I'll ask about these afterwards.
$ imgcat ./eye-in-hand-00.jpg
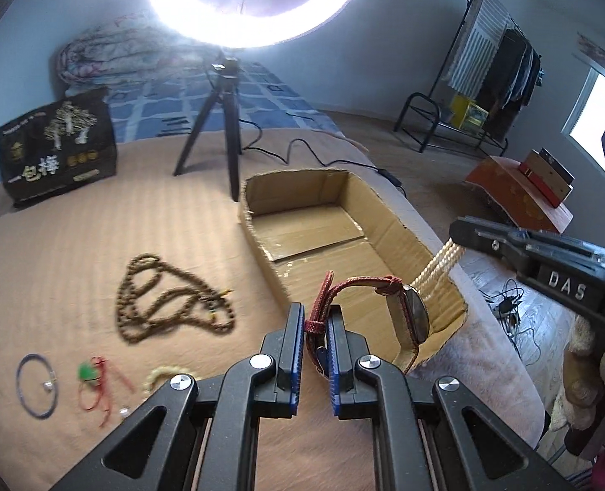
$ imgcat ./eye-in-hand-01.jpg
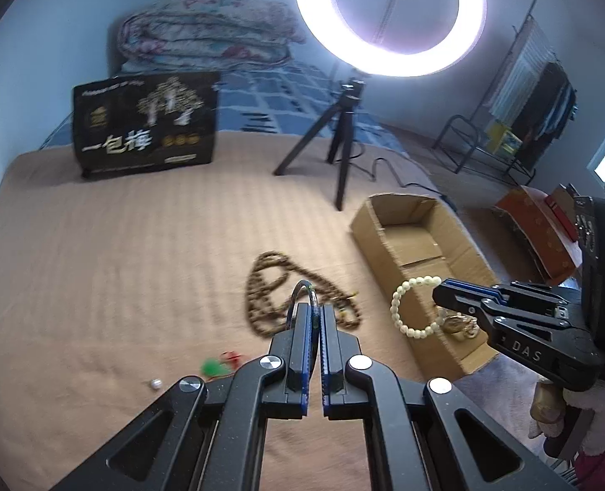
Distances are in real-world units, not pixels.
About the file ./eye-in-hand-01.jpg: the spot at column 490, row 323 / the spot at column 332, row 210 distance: 30 cm
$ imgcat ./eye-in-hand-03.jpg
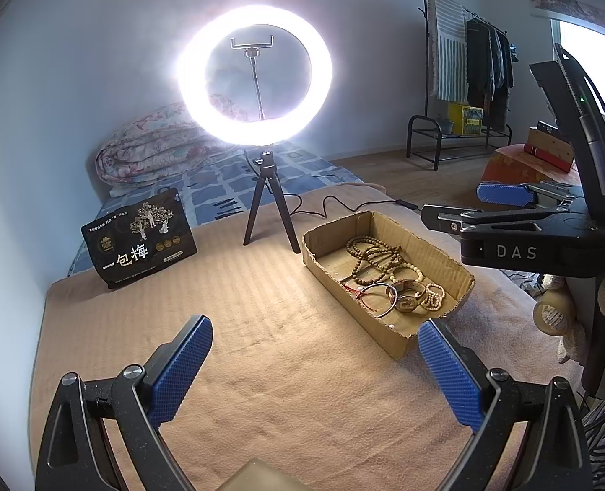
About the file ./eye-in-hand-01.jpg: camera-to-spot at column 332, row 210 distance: 40 cm
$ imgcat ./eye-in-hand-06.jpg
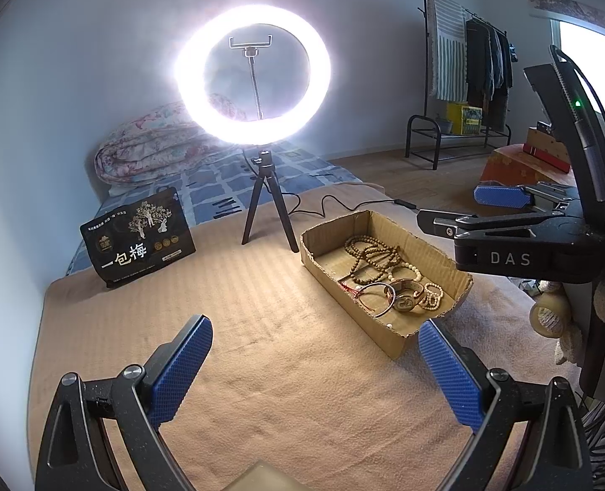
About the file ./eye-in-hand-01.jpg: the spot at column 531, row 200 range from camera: 111 cm
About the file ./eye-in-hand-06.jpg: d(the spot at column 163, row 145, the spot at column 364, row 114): 154 cm
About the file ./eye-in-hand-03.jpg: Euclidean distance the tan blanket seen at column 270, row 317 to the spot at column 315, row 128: 170 cm
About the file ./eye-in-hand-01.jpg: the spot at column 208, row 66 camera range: 78 cm
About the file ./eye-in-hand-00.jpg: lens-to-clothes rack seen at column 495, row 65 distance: 120 cm
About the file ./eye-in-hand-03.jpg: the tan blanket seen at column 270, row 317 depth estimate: 39 cm
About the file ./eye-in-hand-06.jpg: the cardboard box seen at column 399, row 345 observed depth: 28 cm
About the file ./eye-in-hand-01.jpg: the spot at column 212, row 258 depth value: 29 cm
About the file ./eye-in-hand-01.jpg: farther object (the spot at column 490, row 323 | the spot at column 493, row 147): The spot at column 493, row 147
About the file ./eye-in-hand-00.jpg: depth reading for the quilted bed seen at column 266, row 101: 72 cm
